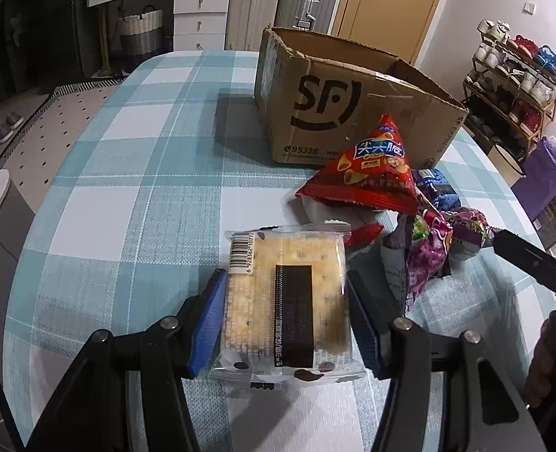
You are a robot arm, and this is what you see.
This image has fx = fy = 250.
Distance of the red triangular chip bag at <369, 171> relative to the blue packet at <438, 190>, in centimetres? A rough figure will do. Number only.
12

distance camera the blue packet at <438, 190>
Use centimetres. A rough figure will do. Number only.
21

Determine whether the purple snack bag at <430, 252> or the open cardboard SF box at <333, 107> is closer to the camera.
purple snack bag

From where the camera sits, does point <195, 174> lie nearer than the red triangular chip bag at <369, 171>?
No

